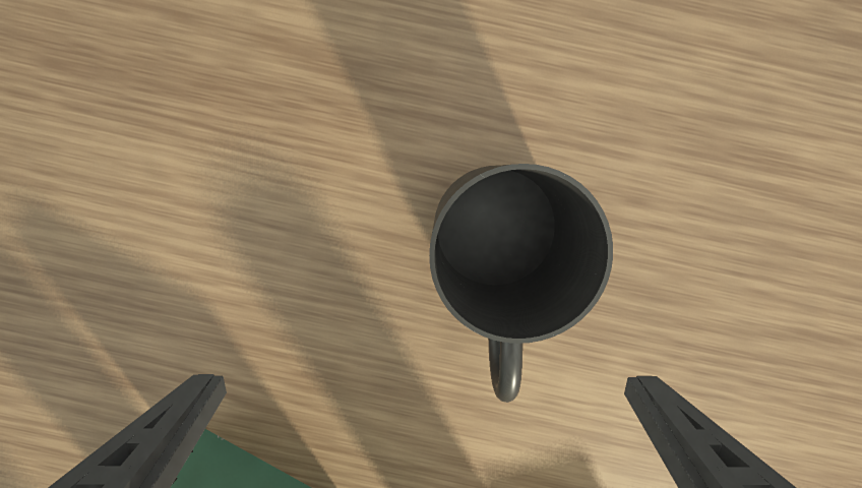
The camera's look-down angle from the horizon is 80°.
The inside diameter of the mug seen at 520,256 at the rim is 0.066 m.
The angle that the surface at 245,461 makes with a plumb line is 0°.
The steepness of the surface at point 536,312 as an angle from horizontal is 90°.
